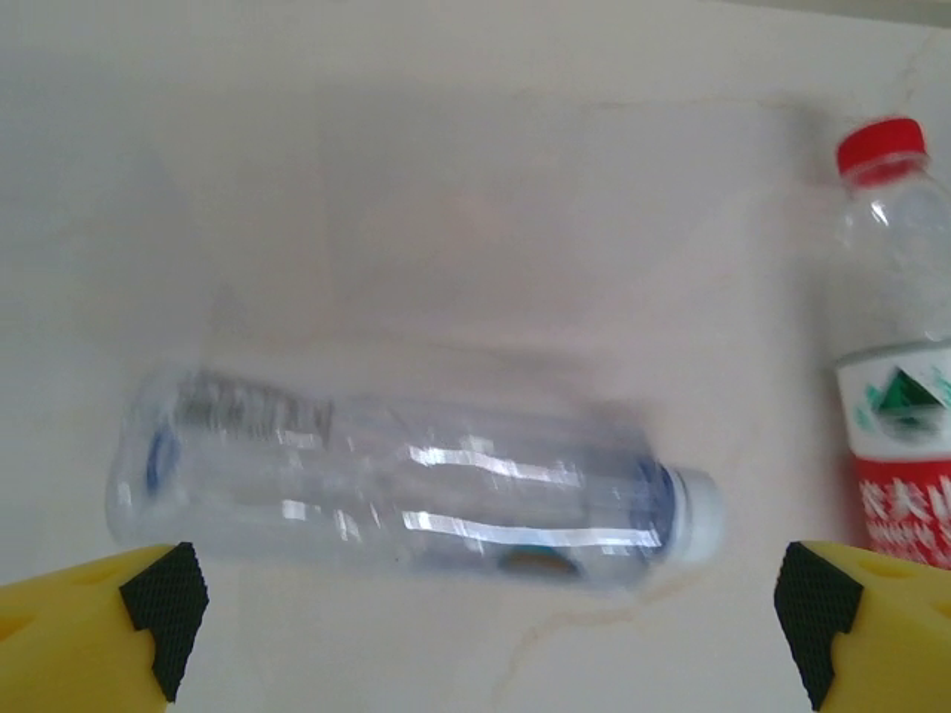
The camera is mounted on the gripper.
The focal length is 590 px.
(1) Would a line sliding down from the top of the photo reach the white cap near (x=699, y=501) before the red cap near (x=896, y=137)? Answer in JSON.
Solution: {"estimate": "no"}
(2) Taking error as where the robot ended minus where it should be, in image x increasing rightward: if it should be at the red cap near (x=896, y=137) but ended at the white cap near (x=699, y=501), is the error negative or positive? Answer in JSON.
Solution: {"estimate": "negative"}
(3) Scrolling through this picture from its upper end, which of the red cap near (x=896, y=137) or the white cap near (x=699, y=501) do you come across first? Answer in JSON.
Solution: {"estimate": "the red cap"}
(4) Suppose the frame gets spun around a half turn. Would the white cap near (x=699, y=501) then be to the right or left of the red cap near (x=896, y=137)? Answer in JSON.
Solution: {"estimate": "right"}
